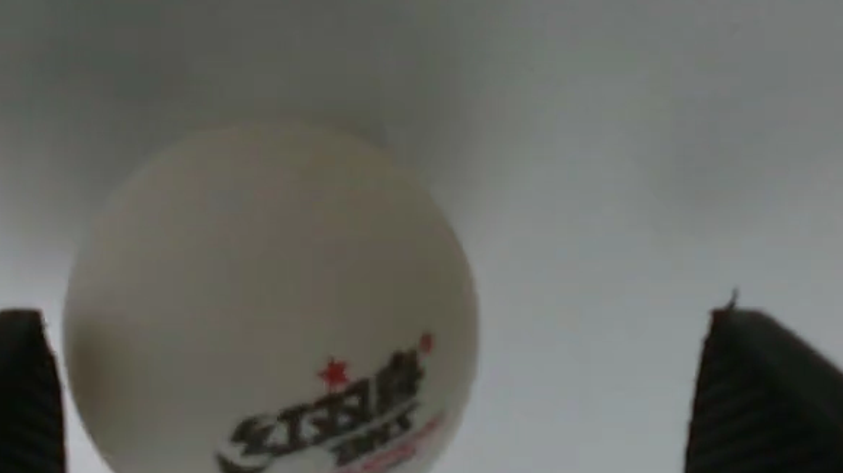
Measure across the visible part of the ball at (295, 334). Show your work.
Physical size ≈ 3.8 cm
Edges: (64, 334), (476, 334)
Apparent size = 476 - 64 = 412 px
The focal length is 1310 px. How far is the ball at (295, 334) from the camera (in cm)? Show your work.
Distance = focal length · physical size / apparent size = 1310 · 3.8 / 412 = 12.1 cm
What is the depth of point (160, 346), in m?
0.113
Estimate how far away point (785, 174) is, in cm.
15.2
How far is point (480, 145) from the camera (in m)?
0.149
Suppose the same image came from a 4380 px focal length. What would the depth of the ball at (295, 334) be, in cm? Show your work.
Distance = focal length · physical size / apparent size = 4380 · 3.8 / 412 = 40.4 cm
